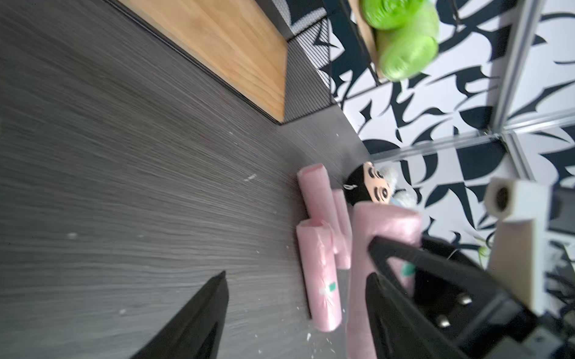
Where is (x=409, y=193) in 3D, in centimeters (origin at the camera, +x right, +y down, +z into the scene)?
(46.8, 4.8, 76.9)

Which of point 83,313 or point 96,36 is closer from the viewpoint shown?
point 83,313

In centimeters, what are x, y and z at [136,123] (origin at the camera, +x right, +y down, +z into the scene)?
(-12.2, -4.2, 16.7)

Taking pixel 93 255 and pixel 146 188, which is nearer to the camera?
pixel 93 255

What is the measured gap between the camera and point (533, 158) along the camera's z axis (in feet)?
2.061

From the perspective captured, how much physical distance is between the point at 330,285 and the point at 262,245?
0.383 ft

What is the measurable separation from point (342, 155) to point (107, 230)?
512mm

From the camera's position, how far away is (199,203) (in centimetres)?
20.0

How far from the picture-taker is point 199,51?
20.9 cm

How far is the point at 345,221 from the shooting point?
0.381m

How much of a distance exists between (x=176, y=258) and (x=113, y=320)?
0.049 metres

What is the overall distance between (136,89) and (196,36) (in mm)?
85

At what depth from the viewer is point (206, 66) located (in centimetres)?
22.7

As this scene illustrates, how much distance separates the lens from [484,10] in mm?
399

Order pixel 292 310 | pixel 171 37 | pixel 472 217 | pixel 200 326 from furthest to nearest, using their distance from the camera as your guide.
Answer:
pixel 472 217
pixel 292 310
pixel 171 37
pixel 200 326

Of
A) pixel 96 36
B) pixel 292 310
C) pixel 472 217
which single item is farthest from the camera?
pixel 472 217

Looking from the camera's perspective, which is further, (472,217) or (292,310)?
(472,217)

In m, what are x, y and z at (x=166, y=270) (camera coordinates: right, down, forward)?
(-0.097, 0.068, 0.169)

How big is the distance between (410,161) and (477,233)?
0.329m

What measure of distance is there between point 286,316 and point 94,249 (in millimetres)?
227

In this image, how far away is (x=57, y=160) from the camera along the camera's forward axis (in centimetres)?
13.0

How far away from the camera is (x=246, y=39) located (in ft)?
0.885

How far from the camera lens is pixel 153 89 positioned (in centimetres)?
18.1
